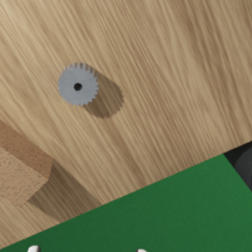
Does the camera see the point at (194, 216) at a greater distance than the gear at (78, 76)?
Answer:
yes
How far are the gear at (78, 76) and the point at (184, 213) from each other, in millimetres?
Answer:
1244 mm
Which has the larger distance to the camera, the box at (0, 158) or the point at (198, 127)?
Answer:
the point at (198, 127)
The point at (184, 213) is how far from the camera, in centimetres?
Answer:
144.8 cm
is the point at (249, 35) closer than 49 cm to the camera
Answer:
yes
